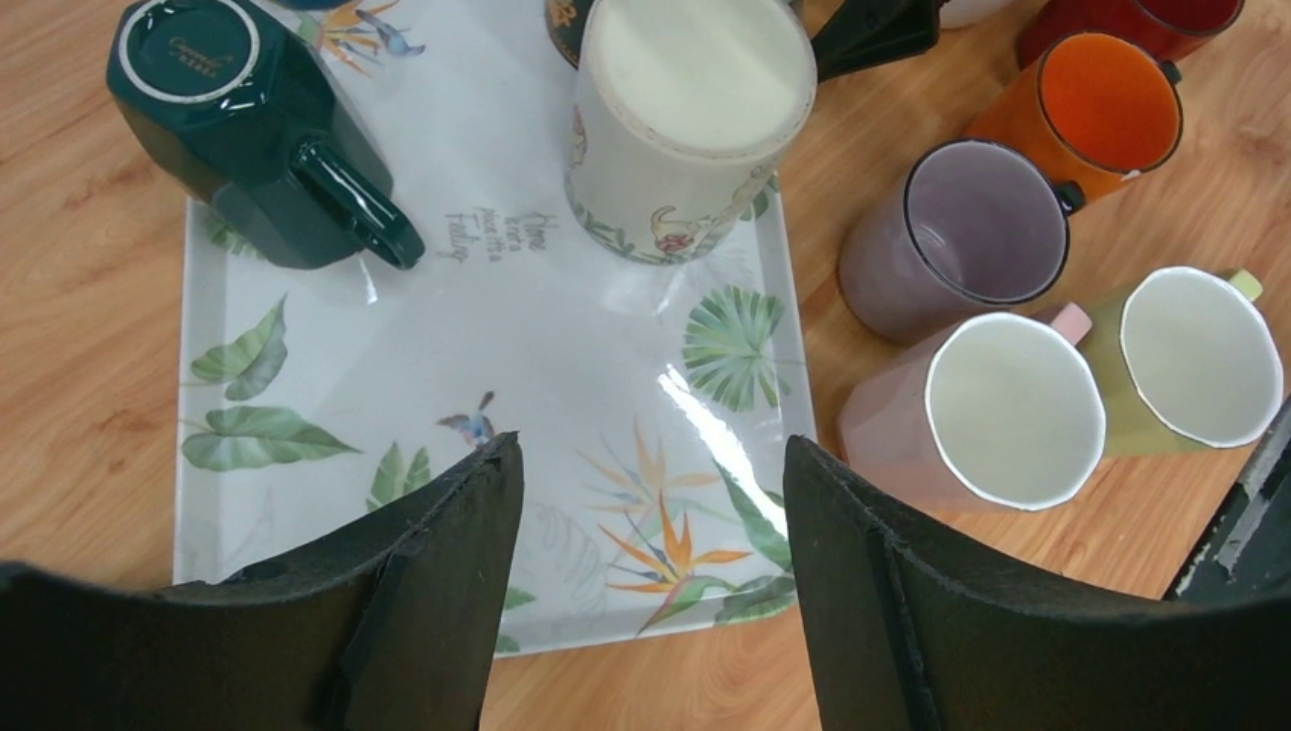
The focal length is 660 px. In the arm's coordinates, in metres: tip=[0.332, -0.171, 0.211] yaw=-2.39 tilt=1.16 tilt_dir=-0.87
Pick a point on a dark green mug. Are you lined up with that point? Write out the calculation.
Dark green mug: at (230, 102)
Where the gripper would land if lowered straight down: (601, 505)
Gap right in the picture ~ -0.145 m
Gap up in the picture ~ 0.132 m
Picture right, in the arm's axes = (cos(yaw), sin(yaw)) = (cos(-2.39), sin(-2.39)) = (-0.731, -0.683)
Picture up, in the arm's axes = (-sin(yaw), cos(yaw)) = (0.683, -0.731)
Move = gap right * picture right + gap up * picture up = -0.145 * (-0.731, -0.683) + 0.132 * (0.683, -0.731) = (0.196, 0.003) m
New position = tip + move = (0.332, -0.171) + (0.196, 0.003) = (0.528, -0.168) m
Length of the move = sqrt(0.196**2 + 0.003**2) = 0.196 m
Lined up (within 0.02 m)? 0.196 >= 0.02, so no
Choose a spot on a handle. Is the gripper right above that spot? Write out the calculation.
Handle: at (373, 221)
Where the gripper would land if lowered straight down: (601, 505)
Gap right in the picture ~ -0.107 m
Gap up in the picture ~ 0.115 m
Picture right, in the arm's axes = (cos(yaw), sin(yaw)) = (cos(-2.39), sin(-2.39)) = (-0.731, -0.683)
Picture up, in the arm's axes = (-sin(yaw), cos(yaw)) = (0.683, -0.731)
Move = gap right * picture right + gap up * picture up = -0.107 * (-0.731, -0.683) + 0.115 * (0.683, -0.731) = (0.157, -0.011) m
New position = tip + move = (0.332, -0.171) + (0.157, -0.011) = (0.489, -0.182) m
Length of the move = sqrt(0.157**2 + (-0.011)**2) = 0.157 m
Lined up (within 0.02 m)? 0.157 >= 0.02, so no
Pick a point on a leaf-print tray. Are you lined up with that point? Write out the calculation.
Leaf-print tray: at (361, 366)
Where the gripper would land if lowered straight down: (601, 505)
Gap right in the picture ~ -0.123 m
Gap up in the picture ~ 0.066 m
Picture right, in the arm's axes = (cos(yaw), sin(yaw)) = (cos(-2.39), sin(-2.39)) = (-0.731, -0.683)
Picture up, in the arm's axes = (-sin(yaw), cos(yaw)) = (0.683, -0.731)
Move = gap right * picture right + gap up * picture up = -0.123 * (-0.731, -0.683) + 0.066 * (0.683, -0.731) = (0.135, 0.036) m
New position = tip + move = (0.332, -0.171) + (0.135, 0.036) = (0.467, -0.135) m
Length of the move = sqrt(0.135**2 + 0.036**2) = 0.140 m
Lined up (within 0.02 m)? 0.140 >= 0.02, so no
